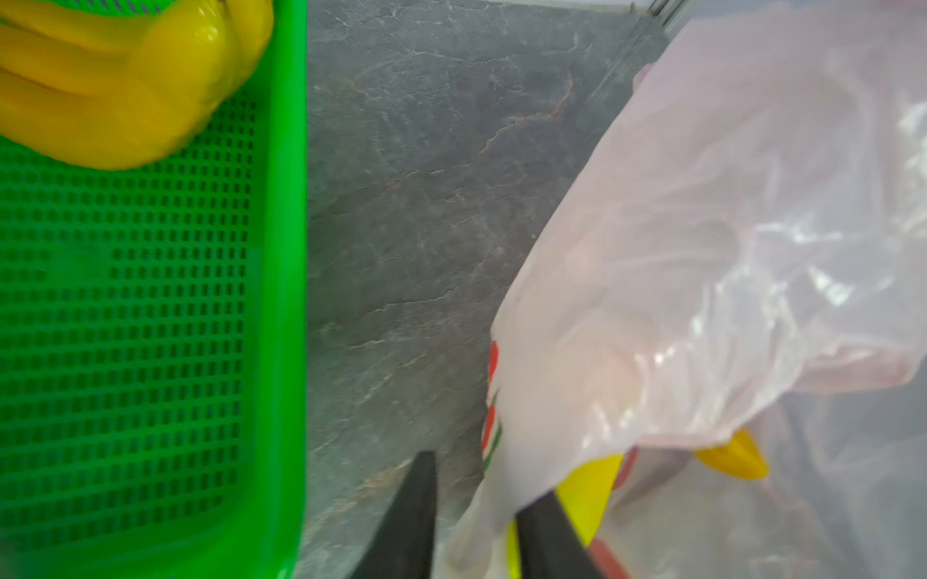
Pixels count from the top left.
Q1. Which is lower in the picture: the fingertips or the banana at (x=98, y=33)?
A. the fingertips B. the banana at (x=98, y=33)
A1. A. the fingertips

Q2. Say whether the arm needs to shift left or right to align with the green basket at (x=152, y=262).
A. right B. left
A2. B. left

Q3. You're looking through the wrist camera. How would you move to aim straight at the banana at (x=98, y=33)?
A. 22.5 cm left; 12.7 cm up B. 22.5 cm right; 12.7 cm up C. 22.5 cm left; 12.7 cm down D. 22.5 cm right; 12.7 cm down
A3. A. 22.5 cm left; 12.7 cm up

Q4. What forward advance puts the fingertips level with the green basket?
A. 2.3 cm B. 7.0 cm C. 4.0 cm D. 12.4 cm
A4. D. 12.4 cm

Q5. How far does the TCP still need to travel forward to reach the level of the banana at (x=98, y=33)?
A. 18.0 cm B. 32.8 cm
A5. A. 18.0 cm

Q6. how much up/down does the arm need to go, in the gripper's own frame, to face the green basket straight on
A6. 0.9 cm up

